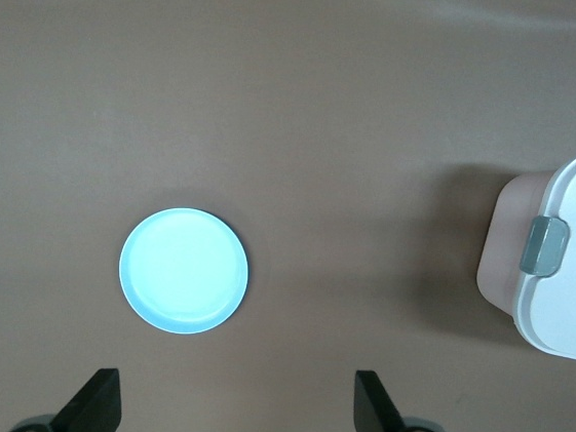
the white box at (557,320) depth along approach from the jaw tips = 27.7 cm
the light-blue plate at (184,270) lateral side relative to the gripper = left
lens-to-light-blue plate at (184,270) distance = 59.0 cm
gripper lateral delta to the white box at (557,320) = right by 34.2 cm
